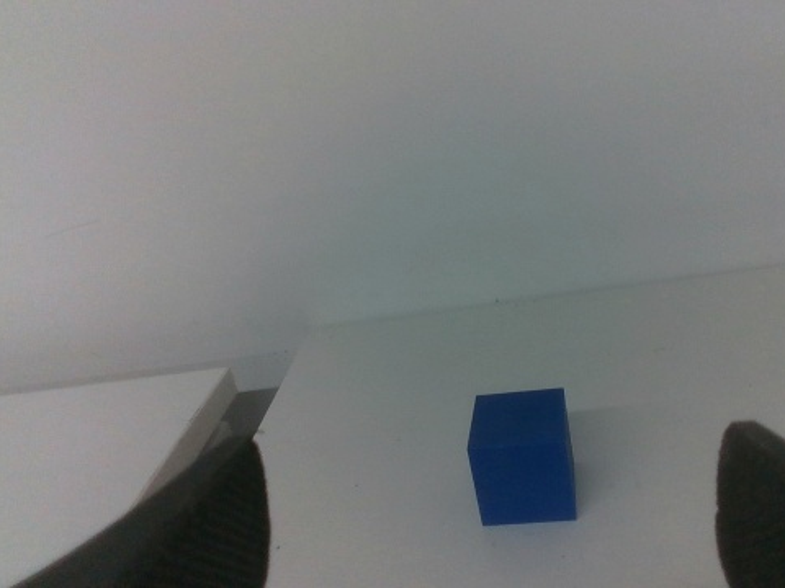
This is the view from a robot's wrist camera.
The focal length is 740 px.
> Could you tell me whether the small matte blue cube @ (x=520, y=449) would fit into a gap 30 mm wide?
No
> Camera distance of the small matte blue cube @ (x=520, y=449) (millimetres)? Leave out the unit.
371
